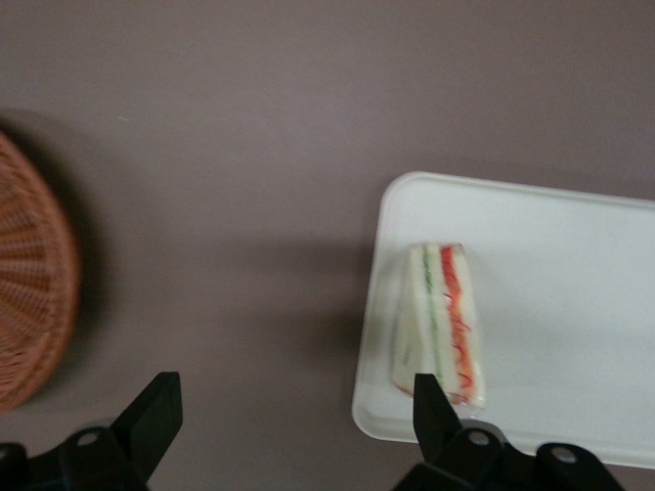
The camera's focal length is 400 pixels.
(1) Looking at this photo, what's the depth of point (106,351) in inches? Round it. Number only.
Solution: 15
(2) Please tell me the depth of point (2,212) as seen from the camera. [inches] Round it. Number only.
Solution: 14
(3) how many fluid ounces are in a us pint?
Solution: there are 16 us fluid ounces in a us pint.
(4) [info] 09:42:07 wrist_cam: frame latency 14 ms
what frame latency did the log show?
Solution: 14 ms
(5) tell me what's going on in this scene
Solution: a wrapped sandwich sits on a white tray on a plain greyish-brown surface, with part of a round wicker basket at the left edge. two black gripper fingers poke in from the bottom of the frame.
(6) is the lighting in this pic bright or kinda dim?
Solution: it's kinda dim, with soft shadows across the surface.
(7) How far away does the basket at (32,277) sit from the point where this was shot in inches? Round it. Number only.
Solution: 14
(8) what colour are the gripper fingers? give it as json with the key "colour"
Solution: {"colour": "black"}
